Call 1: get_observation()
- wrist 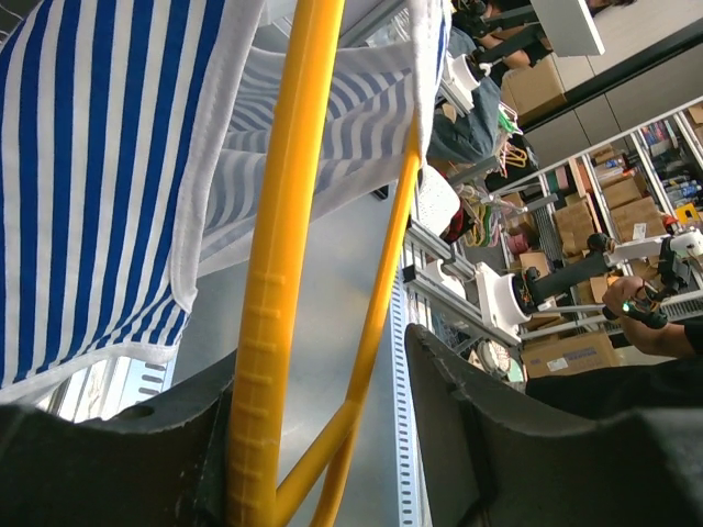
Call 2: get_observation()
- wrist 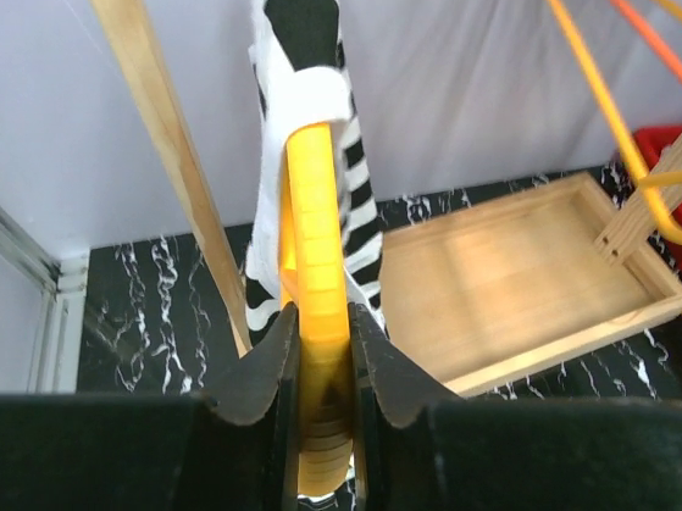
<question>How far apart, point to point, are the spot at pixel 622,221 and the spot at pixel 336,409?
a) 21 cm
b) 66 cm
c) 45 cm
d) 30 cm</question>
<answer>b) 66 cm</answer>
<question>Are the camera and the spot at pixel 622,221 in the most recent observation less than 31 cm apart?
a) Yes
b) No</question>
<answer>b) No</answer>
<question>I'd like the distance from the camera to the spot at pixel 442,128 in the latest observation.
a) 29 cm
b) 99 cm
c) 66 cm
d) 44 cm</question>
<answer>c) 66 cm</answer>
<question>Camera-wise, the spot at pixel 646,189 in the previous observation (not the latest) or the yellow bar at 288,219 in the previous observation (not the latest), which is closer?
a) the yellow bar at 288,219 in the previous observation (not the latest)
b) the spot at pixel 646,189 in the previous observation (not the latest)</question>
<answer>a) the yellow bar at 288,219 in the previous observation (not the latest)</answer>
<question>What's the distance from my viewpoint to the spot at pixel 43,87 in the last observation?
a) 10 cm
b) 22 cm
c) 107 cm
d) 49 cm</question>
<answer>d) 49 cm</answer>
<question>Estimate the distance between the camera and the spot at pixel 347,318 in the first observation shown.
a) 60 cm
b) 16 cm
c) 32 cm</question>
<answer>a) 60 cm</answer>
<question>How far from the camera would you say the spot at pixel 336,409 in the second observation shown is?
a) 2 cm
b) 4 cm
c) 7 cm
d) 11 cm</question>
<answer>d) 11 cm</answer>
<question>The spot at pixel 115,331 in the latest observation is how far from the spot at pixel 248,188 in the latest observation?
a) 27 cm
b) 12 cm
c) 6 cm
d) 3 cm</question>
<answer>a) 27 cm</answer>
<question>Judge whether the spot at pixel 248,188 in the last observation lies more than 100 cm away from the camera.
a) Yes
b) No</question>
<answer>b) No</answer>
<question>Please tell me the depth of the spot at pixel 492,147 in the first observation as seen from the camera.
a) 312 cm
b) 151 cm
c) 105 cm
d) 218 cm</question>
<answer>d) 218 cm</answer>
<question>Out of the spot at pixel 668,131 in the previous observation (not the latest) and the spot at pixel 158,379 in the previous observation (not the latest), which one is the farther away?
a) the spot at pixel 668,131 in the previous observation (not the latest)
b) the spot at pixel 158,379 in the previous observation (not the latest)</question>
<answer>a) the spot at pixel 668,131 in the previous observation (not the latest)</answer>
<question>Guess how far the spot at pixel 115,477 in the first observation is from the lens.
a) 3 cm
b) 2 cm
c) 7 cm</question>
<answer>c) 7 cm</answer>
